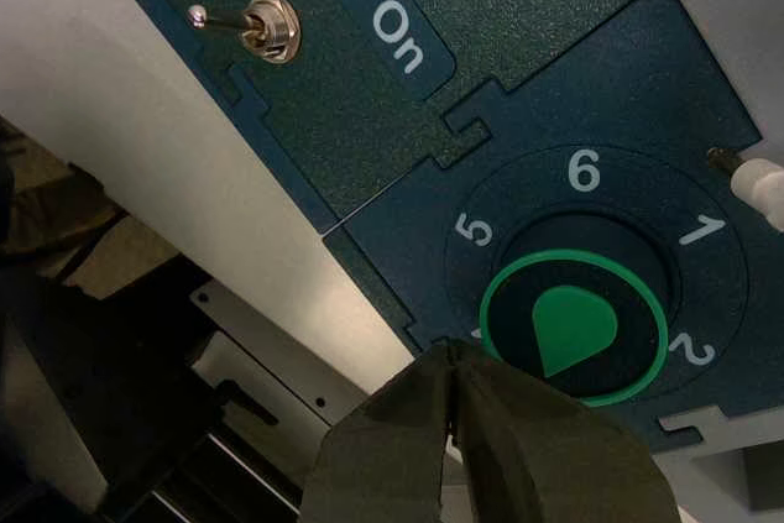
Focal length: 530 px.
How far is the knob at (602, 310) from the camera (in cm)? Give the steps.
Physical size ≈ 3.8 cm
Opposite edges: (502, 261), (667, 343)
Apparent size = sqrt((667 - 502)^2 + (343 - 261)^2) = 184 px
Depth = focal length * physical size / apparent size = 530 * 3.8 / 184 = 10.9 cm
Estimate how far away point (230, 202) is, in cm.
28.7
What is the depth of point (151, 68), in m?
0.267
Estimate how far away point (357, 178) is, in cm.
14.5
